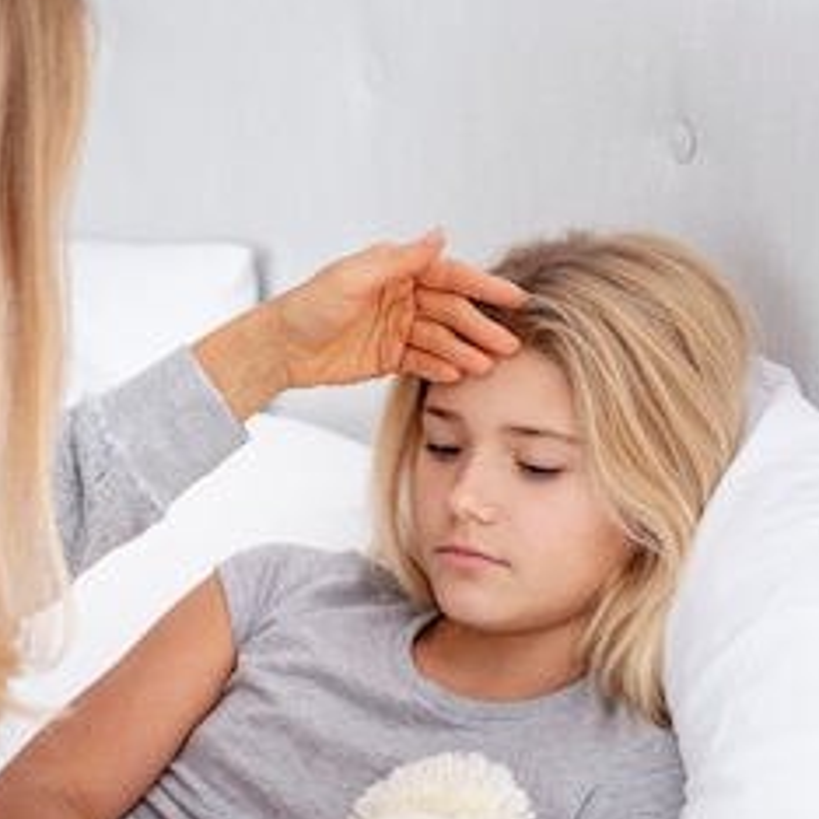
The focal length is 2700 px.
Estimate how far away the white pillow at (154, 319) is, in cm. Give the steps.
Opposite edges: (70, 294), (263, 294)
Real size ≈ 17.1 cm
Size in the image = 263 − 70 = 193 px
Distance from the camera = focal length × real size ÷ size in the image = 2700 × 17.1 ÷ 193 = 239.2 cm
